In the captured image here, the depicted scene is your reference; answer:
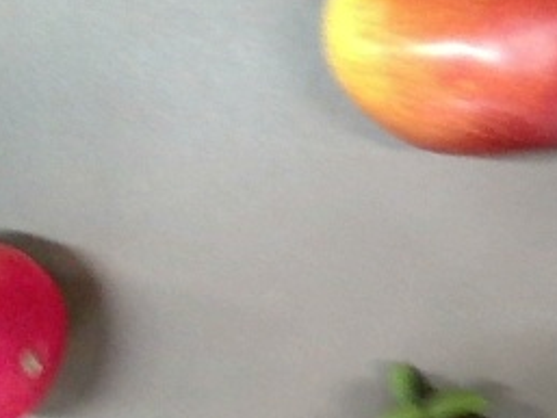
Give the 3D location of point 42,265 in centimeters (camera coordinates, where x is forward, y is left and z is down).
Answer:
(35.1, 9.3, 2.4)

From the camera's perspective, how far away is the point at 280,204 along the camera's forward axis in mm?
322

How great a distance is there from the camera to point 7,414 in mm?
310

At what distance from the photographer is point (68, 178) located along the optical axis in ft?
1.128

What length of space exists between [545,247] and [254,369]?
122mm

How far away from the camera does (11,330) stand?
0.989 ft

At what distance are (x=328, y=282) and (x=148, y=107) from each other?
94 millimetres

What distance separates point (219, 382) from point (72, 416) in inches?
2.64

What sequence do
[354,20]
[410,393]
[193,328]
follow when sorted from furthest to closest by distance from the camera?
[193,328]
[410,393]
[354,20]

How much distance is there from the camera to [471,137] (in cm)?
25.8

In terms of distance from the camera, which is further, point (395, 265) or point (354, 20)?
point (395, 265)

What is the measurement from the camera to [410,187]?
0.308 m

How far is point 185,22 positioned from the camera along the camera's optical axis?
32.3cm

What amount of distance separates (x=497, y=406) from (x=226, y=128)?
146 mm

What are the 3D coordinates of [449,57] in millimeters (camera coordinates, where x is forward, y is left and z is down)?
(248, -51, -44)

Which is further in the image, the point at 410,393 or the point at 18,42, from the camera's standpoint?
the point at 18,42

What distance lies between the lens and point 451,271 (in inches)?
12.11
